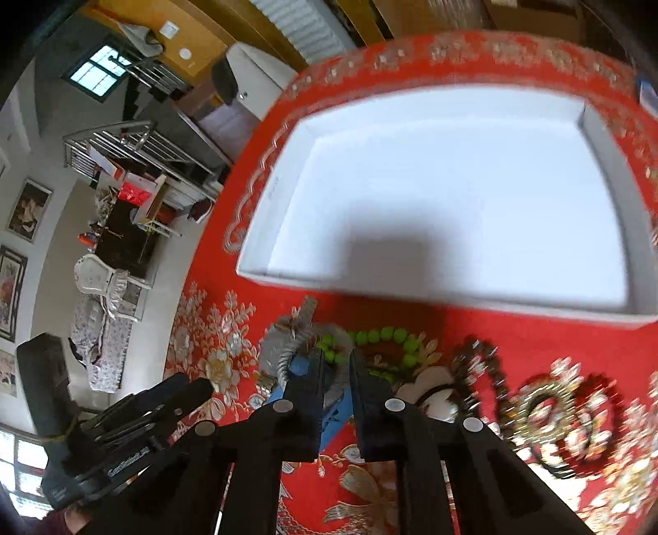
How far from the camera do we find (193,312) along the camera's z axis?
1.007ft

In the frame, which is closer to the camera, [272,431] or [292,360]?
[272,431]

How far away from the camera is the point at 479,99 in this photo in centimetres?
16.1

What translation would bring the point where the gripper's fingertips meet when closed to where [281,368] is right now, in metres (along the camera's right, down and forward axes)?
(-0.035, 0.014, 0.033)

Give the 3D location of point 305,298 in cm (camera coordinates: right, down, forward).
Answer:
(-2.2, 0.5, 21.6)

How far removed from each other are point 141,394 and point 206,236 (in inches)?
10.11

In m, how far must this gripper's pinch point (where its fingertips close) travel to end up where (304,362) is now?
0.041

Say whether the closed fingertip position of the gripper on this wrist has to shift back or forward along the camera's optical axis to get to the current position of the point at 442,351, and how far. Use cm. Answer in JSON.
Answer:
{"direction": "forward", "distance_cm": 2.0}

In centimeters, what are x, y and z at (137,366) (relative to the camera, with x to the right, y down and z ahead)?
(-217.3, 83.7, 214.0)

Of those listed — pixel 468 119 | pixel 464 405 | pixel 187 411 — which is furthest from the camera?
pixel 468 119

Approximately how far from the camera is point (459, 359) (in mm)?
141

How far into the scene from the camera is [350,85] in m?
0.307

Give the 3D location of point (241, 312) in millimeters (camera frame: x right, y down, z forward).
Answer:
(-95, 22, 255)

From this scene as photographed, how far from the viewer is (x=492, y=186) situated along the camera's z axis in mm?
157

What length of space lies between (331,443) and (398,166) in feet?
0.783

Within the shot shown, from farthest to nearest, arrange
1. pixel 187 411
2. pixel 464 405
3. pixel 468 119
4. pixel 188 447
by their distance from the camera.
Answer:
1. pixel 468 119
2. pixel 187 411
3. pixel 464 405
4. pixel 188 447

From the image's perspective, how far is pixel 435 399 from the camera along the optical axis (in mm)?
135

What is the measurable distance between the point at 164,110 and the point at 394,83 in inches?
134.63

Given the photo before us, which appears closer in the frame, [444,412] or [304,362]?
[444,412]

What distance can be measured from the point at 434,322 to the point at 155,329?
2.658 meters

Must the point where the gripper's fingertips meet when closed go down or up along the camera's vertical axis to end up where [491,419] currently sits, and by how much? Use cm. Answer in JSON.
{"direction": "down", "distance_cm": 4.2}

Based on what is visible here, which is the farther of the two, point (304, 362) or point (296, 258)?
point (296, 258)

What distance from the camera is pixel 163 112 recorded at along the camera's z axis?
2.013 meters

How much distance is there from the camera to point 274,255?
0.251 m

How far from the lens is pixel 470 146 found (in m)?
0.174

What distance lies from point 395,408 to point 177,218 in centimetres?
326.9

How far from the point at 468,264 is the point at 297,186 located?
0.662 ft
